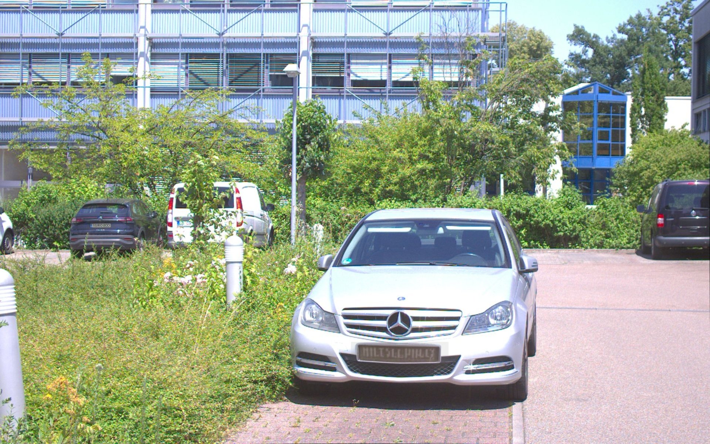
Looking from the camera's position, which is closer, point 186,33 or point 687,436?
point 687,436

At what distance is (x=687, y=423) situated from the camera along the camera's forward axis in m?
8.85

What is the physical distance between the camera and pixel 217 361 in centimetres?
860

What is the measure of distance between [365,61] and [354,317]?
3726 cm

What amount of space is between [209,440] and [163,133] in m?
31.8

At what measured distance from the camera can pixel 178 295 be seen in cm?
1161

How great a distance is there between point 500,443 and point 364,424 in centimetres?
111

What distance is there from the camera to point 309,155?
3120 cm

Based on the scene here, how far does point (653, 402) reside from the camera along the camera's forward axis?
965 centimetres

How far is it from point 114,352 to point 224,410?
32.8 inches

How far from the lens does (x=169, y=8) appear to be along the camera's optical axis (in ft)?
153

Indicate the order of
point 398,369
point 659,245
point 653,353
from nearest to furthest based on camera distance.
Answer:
point 398,369, point 653,353, point 659,245

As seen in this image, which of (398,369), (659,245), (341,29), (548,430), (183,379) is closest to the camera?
(183,379)

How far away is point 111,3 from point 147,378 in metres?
40.3

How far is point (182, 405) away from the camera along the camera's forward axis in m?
7.41

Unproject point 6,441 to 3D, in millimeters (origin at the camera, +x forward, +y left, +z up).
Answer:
(5323, 1457, -935)

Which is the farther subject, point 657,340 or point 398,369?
point 657,340

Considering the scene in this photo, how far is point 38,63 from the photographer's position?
156 feet

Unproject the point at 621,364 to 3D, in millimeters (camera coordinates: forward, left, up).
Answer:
(11851, -2518, -1365)

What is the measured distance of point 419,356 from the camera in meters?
9.08

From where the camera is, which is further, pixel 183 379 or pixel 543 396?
pixel 543 396

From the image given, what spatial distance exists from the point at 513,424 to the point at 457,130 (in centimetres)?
2616

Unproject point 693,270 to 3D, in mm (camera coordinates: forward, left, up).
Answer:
(26259, -7073, -1087)
